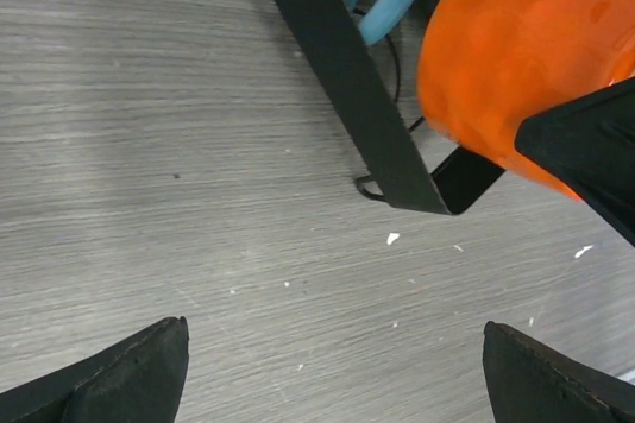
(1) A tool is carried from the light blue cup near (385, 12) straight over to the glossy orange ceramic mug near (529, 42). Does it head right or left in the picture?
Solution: right
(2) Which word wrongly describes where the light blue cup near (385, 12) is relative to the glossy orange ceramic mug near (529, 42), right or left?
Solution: right
